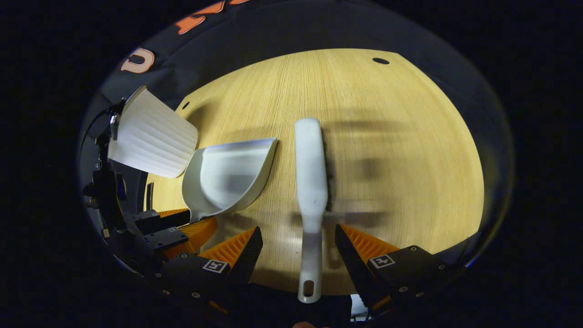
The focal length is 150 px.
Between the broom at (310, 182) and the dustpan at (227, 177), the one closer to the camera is the broom.
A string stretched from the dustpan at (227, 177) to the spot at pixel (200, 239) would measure 0.136 m.
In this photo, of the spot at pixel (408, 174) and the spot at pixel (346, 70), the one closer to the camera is the spot at pixel (408, 174).
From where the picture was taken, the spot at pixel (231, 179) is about 0.247 m away.
